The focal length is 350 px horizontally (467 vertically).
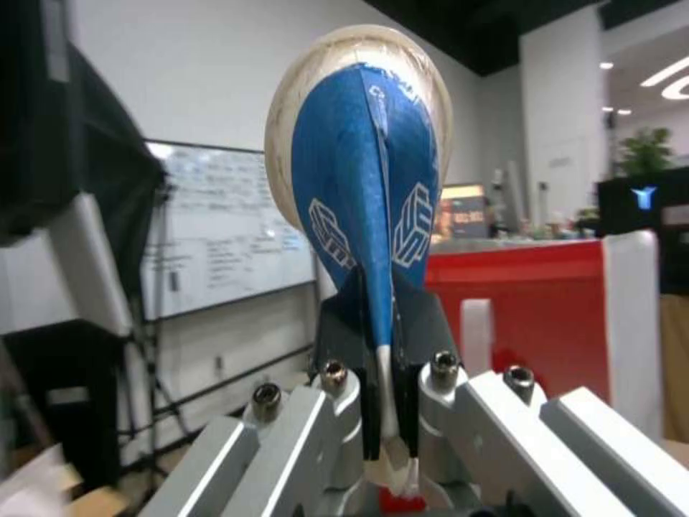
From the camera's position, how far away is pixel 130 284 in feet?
3.509

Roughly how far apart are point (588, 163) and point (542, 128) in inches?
28.01

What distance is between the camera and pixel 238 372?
2.883 m

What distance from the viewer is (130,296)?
106.0 cm

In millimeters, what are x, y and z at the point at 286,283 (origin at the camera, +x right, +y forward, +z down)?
(-476, 3044, 144)

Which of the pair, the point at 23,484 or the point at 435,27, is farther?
the point at 435,27

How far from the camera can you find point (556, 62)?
4.885 meters

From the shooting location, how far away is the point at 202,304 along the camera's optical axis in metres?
2.452

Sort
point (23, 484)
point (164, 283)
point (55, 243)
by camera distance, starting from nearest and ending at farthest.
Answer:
point (23, 484) < point (55, 243) < point (164, 283)

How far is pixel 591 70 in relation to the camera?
182.37 inches

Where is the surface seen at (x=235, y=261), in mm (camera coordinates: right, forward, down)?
(-802, 2655, -1)

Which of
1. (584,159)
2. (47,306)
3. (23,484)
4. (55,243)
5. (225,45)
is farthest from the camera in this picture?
(584,159)

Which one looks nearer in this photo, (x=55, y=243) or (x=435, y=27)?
(x=55, y=243)

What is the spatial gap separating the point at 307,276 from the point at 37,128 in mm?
2735

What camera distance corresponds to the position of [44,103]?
50.9 centimetres

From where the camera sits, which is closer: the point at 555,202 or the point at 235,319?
the point at 235,319

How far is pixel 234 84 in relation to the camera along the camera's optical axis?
2737 millimetres

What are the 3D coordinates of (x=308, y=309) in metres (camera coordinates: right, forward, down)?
(-0.331, 3.487, 0.352)

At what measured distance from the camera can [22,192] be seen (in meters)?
0.568

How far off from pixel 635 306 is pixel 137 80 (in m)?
2.663

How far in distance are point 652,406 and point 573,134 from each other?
18.009 feet

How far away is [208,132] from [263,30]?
2.938 ft

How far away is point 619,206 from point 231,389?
2648mm
